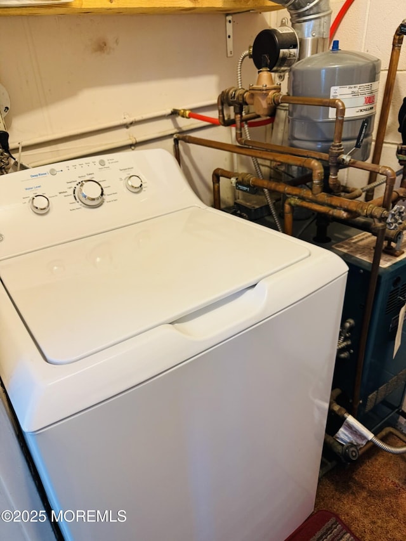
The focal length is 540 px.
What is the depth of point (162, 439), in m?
1.186
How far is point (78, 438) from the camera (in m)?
1.082
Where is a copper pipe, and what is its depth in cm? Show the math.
Pixel: (367, 314)
Edge pixels: (354, 415), (382, 222)
Size in pixels = √((382 - 354)² + (415 - 222)²) = 195 px
True size ≈ 56.8 cm
Distance from the camera = focal length × true size / size in pixels = 540 × 56.8 / 195 = 157.3 cm
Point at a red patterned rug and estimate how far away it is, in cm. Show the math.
Pixel: (323, 529)
Edge pixels: (289, 535), (349, 529)
Size in pixels = √((349 - 289)² + (535 - 529)²) = 60 px
True size ≈ 19.6 cm
Distance from the camera = focal length × true size / size in pixels = 540 × 19.6 / 60 = 176.4 cm
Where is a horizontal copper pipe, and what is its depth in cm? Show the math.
Pixel: (304, 195)
Edge pixels: (213, 174), (387, 214)
Size in pixels = √((387 - 213)² + (214 - 174)²) = 179 px
True size ≈ 50.3 cm
Distance from the camera = focal length × true size / size in pixels = 540 × 50.3 / 179 = 151.7 cm
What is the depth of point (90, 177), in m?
1.635
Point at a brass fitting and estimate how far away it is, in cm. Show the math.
Pixel: (262, 94)
Edge pixels: (261, 116), (264, 68)
Size in pixels = √((264 - 261)² + (116 - 68)²) = 48 px
True size ≈ 14.1 cm
Distance from the camera = focal length × true size / size in pixels = 540 × 14.1 / 48 = 158.6 cm
